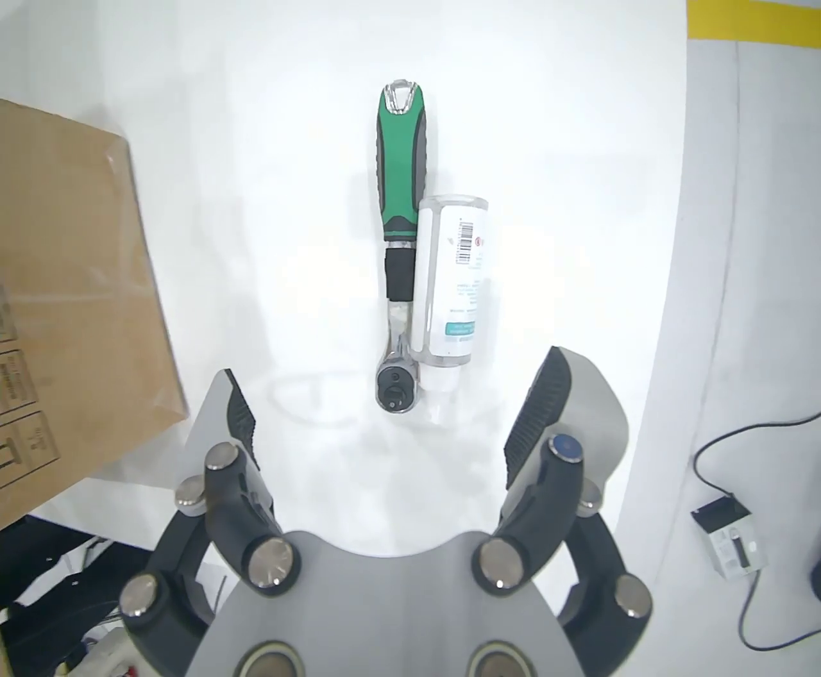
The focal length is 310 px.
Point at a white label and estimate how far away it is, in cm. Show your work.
Location: (460, 252)
Edge pixels: (450, 356), (465, 206)
Apparent span = sqrt((465 - 450)^2 + (356 - 206)^2) = 151 px
Real span ≈ 8.4 cm
Depth = focal length * real span / apparent span = 310 * 8.4 / 151 = 17.2 cm
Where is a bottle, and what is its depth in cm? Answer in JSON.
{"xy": [451, 229], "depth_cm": 16.0}
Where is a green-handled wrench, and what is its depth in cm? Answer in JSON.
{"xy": [400, 118], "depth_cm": 16.2}
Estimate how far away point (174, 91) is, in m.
0.206
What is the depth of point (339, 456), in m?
0.266
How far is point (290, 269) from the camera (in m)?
0.230
